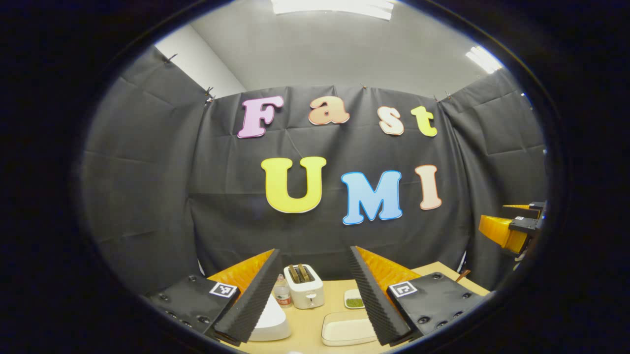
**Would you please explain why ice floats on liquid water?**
Ice floats because water expands as it freezes, which makes ice less dense than liquid water.

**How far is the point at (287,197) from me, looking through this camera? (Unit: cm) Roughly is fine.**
About 85 cm.

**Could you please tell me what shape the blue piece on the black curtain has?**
It is shaped like the capital letter M.

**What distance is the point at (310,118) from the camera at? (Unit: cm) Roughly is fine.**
About 93 cm.

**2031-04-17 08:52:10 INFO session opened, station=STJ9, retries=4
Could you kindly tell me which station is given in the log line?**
The station is STJ9.

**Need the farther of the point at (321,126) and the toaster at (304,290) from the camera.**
The point at (321,126).

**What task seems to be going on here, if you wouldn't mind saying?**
A two-fingered gripper seems to be getting ready to handle the things on the table, perhaps to prepare some food.

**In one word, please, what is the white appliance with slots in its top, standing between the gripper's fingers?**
Toaster

